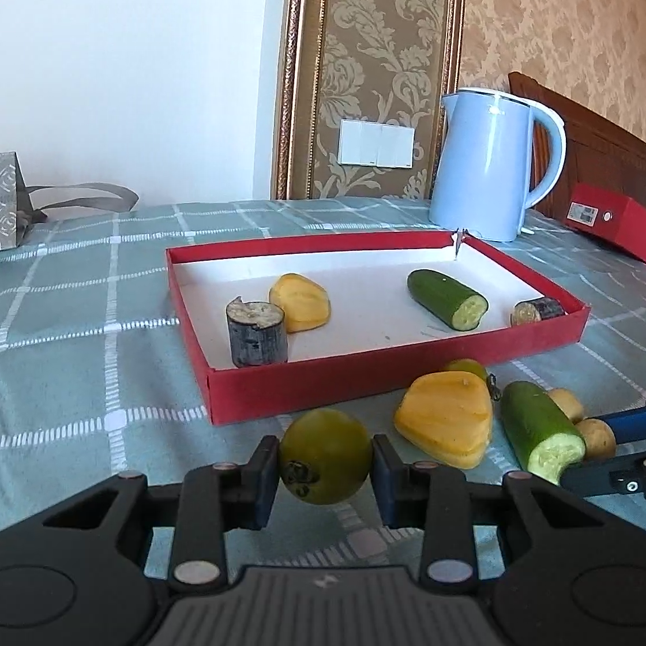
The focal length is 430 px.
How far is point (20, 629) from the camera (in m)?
0.039
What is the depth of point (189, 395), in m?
0.231
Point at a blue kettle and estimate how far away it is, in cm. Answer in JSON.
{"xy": [494, 163], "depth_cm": 56.7}
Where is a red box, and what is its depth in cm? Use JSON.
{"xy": [628, 233], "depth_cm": 64.7}
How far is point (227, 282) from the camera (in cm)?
35.9
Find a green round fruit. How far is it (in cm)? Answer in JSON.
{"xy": [325, 455], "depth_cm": 13.0}
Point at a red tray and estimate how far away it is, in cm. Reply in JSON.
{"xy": [387, 371], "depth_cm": 23.8}
